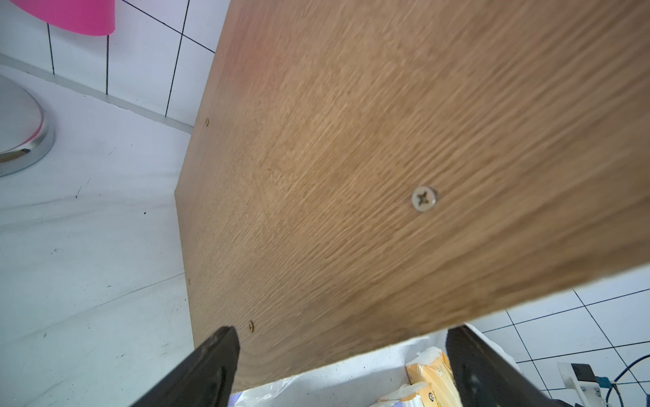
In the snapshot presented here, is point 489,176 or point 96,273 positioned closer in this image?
point 489,176

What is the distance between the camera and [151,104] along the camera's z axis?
0.336m

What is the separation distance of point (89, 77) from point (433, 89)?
0.438 metres

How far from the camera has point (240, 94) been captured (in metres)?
0.148

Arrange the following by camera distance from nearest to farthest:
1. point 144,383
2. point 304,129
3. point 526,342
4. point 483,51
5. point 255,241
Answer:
point 483,51 < point 304,129 < point 255,241 < point 144,383 < point 526,342

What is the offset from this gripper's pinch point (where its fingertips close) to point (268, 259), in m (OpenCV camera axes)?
(-0.032, -0.023, 0.022)

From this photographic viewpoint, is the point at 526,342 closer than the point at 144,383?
No

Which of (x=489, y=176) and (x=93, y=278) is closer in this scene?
(x=489, y=176)

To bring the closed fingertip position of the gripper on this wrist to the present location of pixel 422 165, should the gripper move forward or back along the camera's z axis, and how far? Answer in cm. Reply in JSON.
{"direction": "back", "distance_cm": 2.1}

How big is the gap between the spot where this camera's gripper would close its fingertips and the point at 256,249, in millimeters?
58

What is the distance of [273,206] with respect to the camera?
0.376 ft

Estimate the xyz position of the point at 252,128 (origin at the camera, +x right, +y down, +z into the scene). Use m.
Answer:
(-0.045, -0.041, 0.133)

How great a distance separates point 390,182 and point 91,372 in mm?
284

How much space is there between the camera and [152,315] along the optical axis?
0.745 ft

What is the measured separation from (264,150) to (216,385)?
9.8 centimetres

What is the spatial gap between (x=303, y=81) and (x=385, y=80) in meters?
0.044

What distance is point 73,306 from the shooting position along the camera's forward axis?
199 millimetres

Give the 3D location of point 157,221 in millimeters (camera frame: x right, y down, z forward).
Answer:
(-206, 21, 271)

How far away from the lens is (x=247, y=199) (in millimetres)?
134

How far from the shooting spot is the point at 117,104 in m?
0.308

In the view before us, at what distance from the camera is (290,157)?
0.105 meters

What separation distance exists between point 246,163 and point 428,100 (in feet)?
0.338

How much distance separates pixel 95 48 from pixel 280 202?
15.69 inches

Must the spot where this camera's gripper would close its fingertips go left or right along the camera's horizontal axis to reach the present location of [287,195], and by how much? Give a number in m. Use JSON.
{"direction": "left", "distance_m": 0.020}

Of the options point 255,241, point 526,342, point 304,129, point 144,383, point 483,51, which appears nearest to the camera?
point 483,51

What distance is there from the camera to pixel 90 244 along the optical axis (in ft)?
0.738

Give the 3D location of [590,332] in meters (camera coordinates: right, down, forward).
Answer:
(0.616, 0.286, 0.534)
